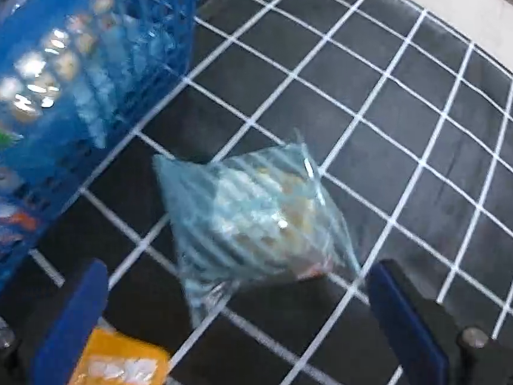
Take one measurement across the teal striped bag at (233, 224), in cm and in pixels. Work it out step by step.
Actual span ≈ 7.2 cm
Endpoints: (175, 242), (330, 195)
Apparent span = √((330 − 175)² + (242 − 195)²) = 162 px
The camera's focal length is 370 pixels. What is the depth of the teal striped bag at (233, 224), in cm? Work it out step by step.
Depth = focal length × actual span ÷ apparent span = 370 × 7.2 ÷ 162 = 16.4 cm
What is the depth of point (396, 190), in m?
0.202
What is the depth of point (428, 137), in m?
0.218
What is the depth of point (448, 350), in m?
0.065
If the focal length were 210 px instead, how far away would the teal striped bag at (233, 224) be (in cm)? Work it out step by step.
Depth = focal length × actual span ÷ apparent span = 210 × 7.2 ÷ 162 = 9.3 cm
